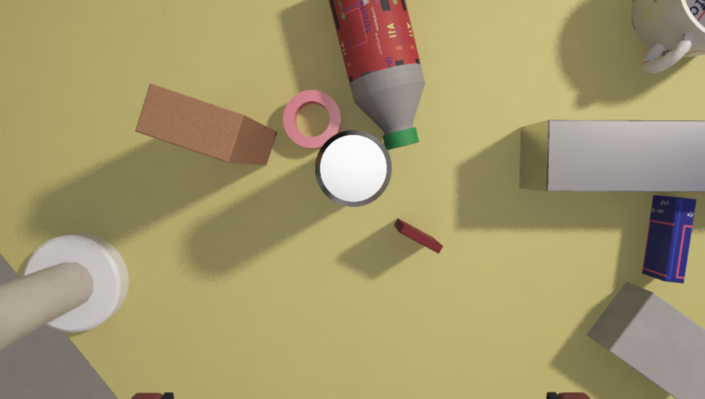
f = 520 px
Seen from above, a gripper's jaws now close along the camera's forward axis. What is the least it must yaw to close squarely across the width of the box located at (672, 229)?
84 degrees
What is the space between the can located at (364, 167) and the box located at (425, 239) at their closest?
0.036 m
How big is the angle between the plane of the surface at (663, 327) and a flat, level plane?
0 degrees
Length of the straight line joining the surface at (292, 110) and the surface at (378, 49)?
0.098 m
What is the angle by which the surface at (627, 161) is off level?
0 degrees
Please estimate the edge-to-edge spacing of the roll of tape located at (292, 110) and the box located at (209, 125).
0.009 m
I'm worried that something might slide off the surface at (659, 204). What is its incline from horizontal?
90 degrees
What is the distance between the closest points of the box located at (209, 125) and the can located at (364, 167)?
0.052 m
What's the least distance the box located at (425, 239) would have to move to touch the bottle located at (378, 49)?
0.064 m
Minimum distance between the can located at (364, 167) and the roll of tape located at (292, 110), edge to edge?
0.006 m
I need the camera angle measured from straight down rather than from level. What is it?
3 degrees
